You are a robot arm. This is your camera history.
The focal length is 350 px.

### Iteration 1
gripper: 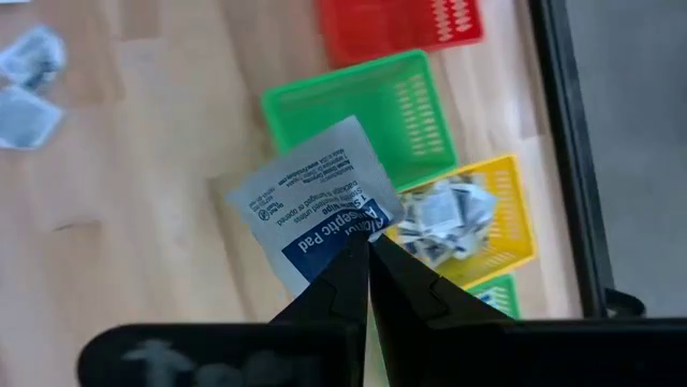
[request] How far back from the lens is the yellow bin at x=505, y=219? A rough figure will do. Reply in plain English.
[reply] Roughly 38 cm from the viewpoint.

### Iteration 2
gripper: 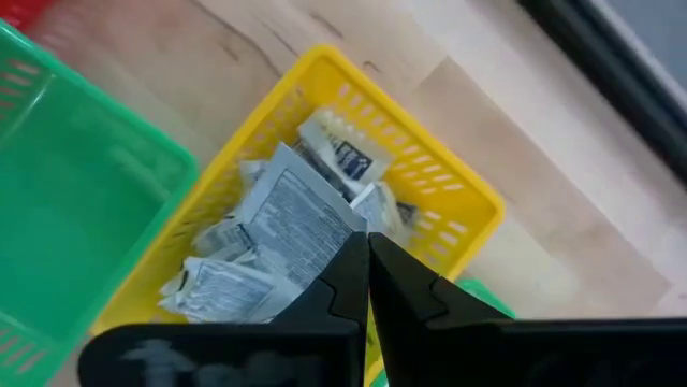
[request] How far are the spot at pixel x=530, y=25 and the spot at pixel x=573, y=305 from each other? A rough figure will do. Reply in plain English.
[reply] They're about 18 cm apart.
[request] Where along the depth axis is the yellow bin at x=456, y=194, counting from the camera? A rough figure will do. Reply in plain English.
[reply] It's roughly 17 cm from the lens.
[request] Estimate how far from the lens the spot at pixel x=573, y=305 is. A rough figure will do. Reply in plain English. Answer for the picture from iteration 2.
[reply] I'd estimate 23 cm.
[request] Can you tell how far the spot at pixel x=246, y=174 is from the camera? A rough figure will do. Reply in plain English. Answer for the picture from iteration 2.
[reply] Maybe 16 cm.
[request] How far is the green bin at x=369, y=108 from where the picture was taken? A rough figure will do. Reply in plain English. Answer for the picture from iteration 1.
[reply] Around 36 cm.
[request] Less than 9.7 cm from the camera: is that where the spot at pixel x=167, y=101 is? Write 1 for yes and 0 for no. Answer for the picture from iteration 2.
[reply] 0
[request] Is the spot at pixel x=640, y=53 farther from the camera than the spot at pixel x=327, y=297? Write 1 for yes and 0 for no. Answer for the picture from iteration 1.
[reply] 1
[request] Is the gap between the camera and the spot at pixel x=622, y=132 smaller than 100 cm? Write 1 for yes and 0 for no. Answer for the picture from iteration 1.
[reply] 0
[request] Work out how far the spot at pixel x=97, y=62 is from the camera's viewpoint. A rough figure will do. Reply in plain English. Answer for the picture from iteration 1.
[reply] The camera is 28 cm from the spot at pixel x=97, y=62.
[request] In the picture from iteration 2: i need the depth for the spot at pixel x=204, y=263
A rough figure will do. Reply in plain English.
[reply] Looks like 15 cm.
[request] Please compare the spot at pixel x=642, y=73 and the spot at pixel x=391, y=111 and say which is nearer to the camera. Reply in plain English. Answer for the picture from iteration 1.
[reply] The spot at pixel x=391, y=111 sits closer.
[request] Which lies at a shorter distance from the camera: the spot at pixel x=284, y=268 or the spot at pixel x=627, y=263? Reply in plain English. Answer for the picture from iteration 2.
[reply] The spot at pixel x=284, y=268.
